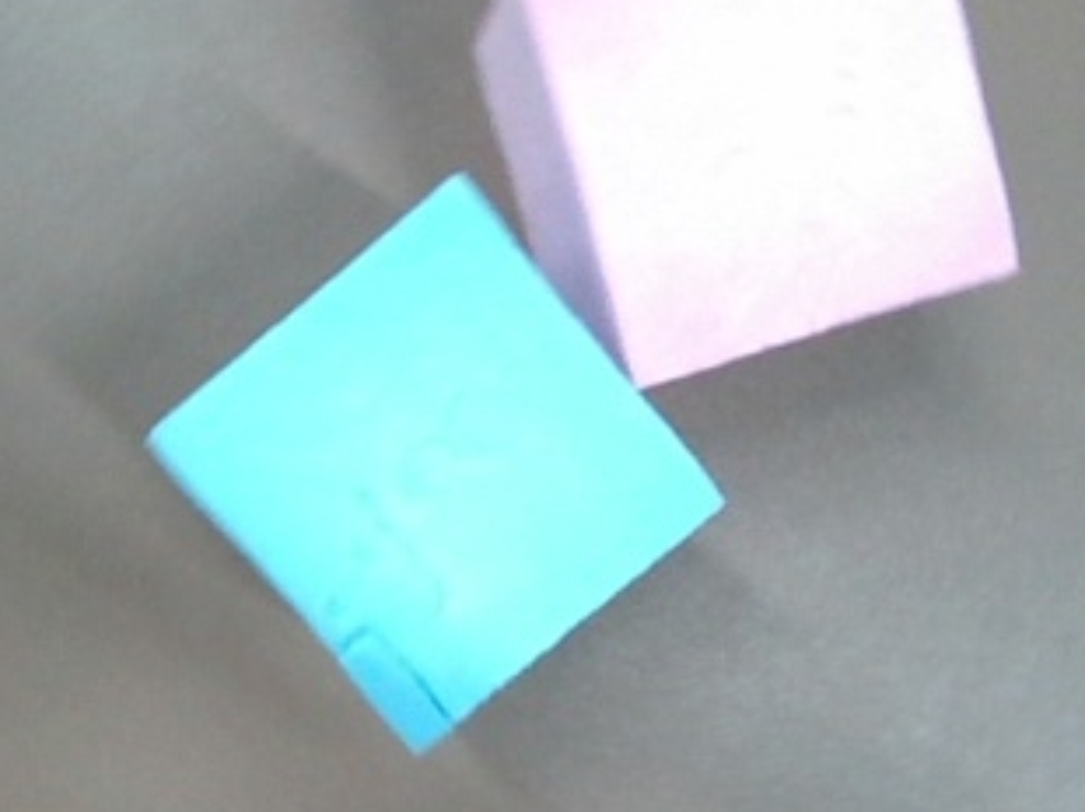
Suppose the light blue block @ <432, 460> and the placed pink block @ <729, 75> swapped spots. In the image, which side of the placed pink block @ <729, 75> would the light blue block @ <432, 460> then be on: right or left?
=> Right.
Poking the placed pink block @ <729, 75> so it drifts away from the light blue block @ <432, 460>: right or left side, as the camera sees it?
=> Left.
